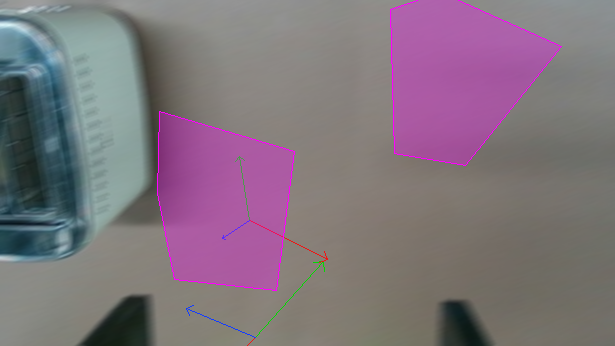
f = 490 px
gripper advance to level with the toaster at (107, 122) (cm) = 37
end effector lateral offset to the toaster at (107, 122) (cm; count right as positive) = -23
